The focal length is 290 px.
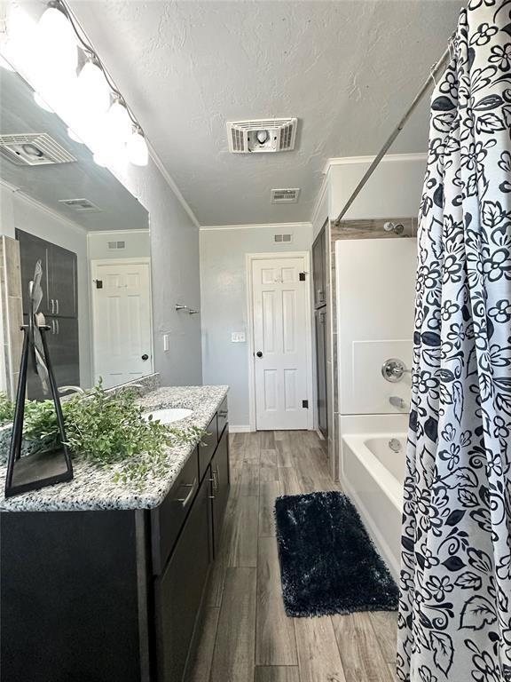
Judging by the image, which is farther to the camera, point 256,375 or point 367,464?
point 256,375

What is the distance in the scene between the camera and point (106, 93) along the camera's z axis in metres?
1.31

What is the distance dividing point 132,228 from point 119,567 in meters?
1.60

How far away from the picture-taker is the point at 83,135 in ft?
4.32

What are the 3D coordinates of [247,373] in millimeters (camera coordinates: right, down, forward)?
(-91, 390, 3539)

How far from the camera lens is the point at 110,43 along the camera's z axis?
4.18 ft

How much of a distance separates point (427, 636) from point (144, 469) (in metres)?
0.78

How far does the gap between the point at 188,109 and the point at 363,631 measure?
8.63ft

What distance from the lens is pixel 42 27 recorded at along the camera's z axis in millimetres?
1019

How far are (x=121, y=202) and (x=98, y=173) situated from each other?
197 millimetres

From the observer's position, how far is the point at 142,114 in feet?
5.51

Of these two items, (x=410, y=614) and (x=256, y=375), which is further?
(x=256, y=375)

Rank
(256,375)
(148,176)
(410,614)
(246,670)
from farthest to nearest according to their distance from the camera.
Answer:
(256,375) → (148,176) → (246,670) → (410,614)

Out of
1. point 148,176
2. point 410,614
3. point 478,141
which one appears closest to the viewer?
point 478,141

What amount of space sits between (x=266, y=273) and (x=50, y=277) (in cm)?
264

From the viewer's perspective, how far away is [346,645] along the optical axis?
1.12 meters

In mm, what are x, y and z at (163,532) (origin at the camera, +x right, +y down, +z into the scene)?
(-235, 488, 750)

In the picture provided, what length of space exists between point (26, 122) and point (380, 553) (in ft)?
7.90

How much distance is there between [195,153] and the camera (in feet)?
6.73

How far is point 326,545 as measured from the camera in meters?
1.60

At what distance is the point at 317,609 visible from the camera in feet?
4.11

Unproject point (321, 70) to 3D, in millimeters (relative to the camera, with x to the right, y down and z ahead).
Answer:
(324, -1323, 1439)

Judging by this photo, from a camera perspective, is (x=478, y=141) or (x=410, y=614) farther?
(x=410, y=614)
